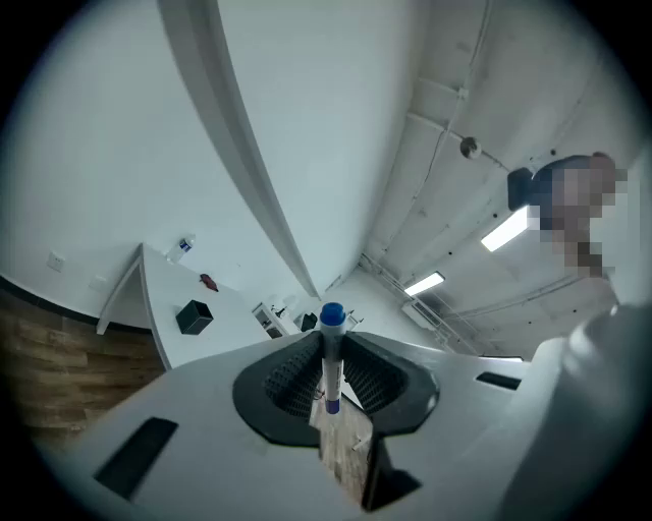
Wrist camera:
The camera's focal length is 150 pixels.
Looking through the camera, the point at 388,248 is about 305.7 centimetres away.
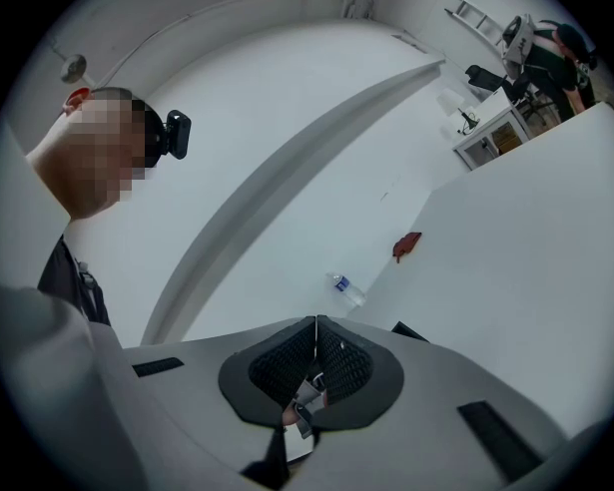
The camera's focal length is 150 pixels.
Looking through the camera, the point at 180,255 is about 47.8 centimetres away.
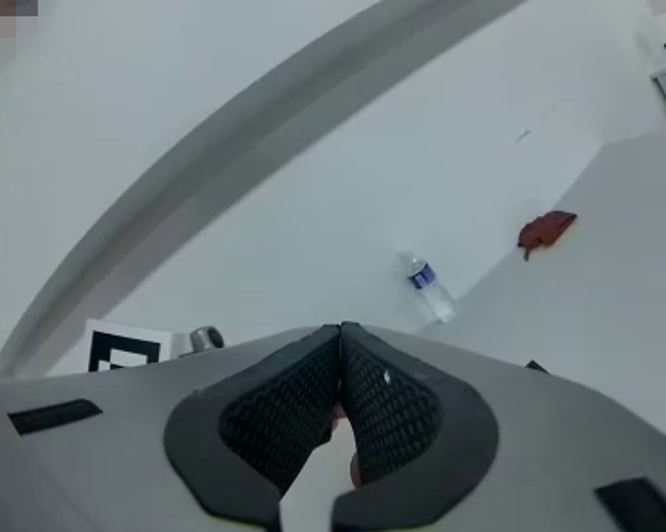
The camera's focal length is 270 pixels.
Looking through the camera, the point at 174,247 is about 65.6 centimetres away.
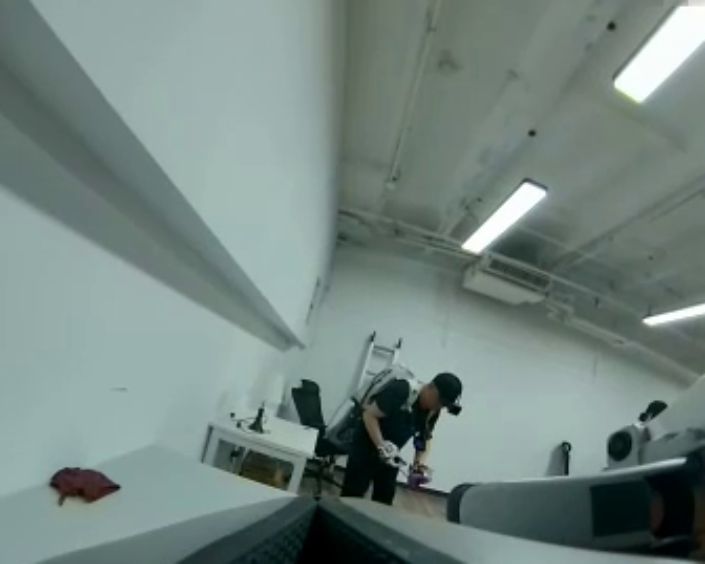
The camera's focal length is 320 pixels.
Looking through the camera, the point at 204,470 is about 83.2 centimetres away.
